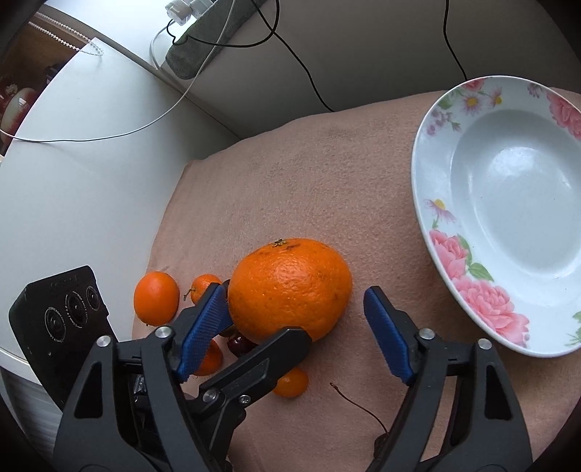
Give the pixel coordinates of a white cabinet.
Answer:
[90, 181]

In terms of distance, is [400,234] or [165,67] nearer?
[400,234]

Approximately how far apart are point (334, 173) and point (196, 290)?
6.58 inches

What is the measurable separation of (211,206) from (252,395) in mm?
253

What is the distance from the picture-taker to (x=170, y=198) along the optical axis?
1.299ft

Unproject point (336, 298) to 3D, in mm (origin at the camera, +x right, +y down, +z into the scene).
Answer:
(22, 35, 106)

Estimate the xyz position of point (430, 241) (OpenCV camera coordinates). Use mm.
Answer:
(64, 6, 90)

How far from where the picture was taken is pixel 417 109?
15.5cm

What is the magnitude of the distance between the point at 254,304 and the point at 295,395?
0.077m

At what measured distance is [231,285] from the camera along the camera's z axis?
4.67 inches

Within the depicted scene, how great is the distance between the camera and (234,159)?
0.294 m

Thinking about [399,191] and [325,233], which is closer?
[399,191]

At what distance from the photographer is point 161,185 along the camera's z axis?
37.9 cm

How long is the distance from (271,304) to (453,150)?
0.140 metres

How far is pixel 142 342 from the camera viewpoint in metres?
0.061

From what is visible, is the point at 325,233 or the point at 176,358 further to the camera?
the point at 325,233

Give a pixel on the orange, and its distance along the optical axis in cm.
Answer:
(290, 287), 10.1 cm

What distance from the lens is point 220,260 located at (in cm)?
22.9

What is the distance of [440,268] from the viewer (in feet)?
0.272
